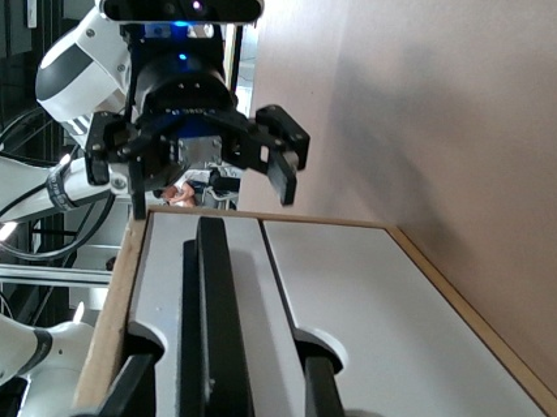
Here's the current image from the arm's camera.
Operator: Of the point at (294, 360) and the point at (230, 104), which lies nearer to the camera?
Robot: The point at (294, 360)
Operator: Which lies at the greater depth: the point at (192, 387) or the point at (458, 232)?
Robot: The point at (458, 232)
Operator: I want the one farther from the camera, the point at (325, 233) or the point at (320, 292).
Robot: The point at (325, 233)
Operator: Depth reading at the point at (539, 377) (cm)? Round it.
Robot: About 24 cm
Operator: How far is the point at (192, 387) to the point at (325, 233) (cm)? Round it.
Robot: About 19 cm
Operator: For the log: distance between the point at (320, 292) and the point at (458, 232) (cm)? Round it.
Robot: About 10 cm
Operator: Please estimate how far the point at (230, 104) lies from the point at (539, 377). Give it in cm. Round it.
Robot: About 25 cm
